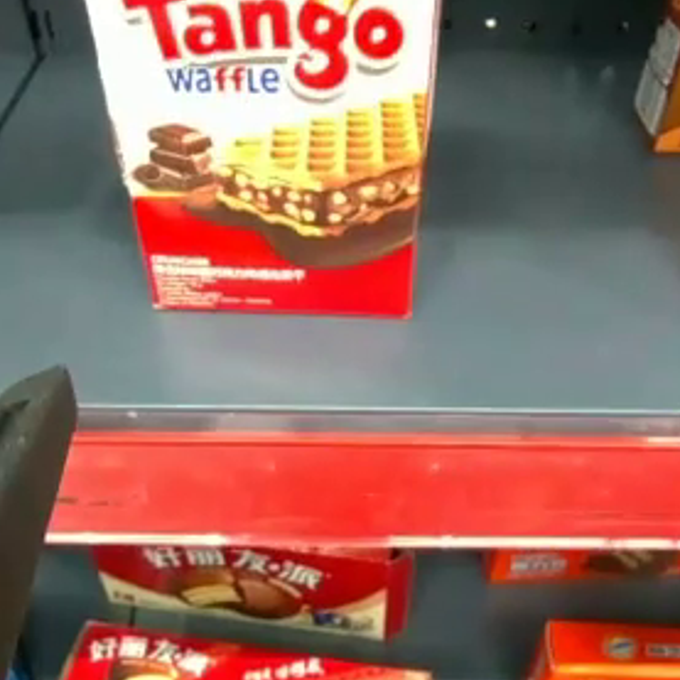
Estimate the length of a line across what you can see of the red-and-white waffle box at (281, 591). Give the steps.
Real span ~ 26.4 cm
Edges: (105, 588), (407, 594)
Span in the image = sqrt((407 - 105)**2 + (594 - 588)**2) = 302 px
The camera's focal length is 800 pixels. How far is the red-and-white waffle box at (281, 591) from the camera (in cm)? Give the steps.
Distance = focal length * real span / span in the image = 800 * 26.4 / 302 = 69.9 cm
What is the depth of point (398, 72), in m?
0.265
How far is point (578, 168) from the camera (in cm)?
40.1
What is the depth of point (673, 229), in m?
0.367
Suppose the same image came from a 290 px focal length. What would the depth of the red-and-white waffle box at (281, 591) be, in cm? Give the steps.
Distance = focal length * real span / span in the image = 290 * 26.4 / 302 = 25.4 cm
